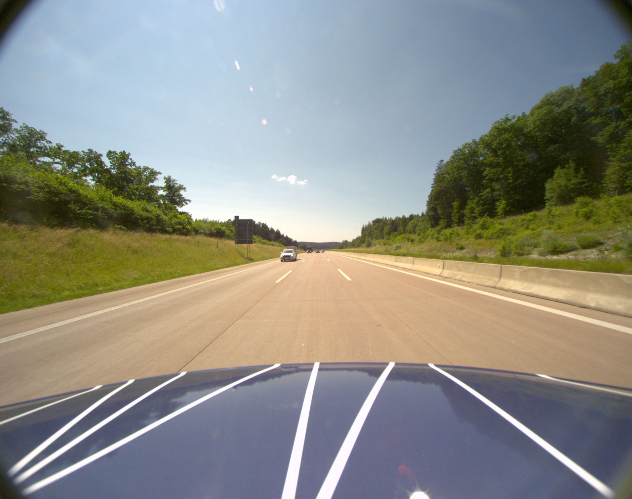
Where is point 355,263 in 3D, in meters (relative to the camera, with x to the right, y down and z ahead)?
(3.84, 1.22, 22.35)

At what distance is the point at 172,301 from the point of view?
7719 mm

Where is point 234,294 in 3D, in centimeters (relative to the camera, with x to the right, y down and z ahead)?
(-324, 165, 867)

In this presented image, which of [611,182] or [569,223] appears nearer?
[569,223]

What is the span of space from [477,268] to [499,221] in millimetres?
55676

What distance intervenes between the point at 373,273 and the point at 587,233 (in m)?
31.7

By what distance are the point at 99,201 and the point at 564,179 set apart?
75.6 meters

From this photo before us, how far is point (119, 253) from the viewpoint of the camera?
1639 centimetres

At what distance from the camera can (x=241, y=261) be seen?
32452mm

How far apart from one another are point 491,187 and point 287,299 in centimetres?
8001

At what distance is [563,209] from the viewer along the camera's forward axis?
41069 millimetres

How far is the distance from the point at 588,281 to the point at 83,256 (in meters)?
22.3

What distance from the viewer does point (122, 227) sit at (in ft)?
66.9

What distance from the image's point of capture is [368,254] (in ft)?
91.8

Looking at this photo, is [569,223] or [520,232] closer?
[569,223]

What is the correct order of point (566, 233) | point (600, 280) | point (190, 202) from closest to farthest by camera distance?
point (600, 280) < point (566, 233) < point (190, 202)

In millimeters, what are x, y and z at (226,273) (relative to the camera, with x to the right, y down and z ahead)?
(-7050, 1633, 17224)

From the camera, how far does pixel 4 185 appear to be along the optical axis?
13.7 m

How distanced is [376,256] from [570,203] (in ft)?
164

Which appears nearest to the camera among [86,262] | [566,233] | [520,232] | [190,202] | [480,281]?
[480,281]

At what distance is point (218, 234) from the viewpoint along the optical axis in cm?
4611

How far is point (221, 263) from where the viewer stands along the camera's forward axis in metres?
26.6

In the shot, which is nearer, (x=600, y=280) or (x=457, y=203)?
(x=600, y=280)
